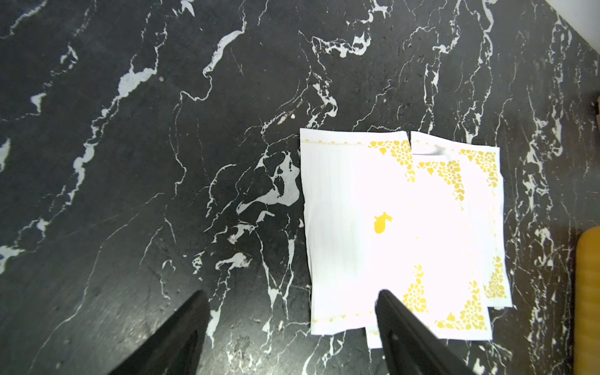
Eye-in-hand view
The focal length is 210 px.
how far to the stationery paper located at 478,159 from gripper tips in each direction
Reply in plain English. About 18.7 cm to the right, 1.2 cm up and 13.7 cm forward.
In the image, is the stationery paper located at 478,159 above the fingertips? Yes.
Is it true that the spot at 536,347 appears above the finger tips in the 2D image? No.
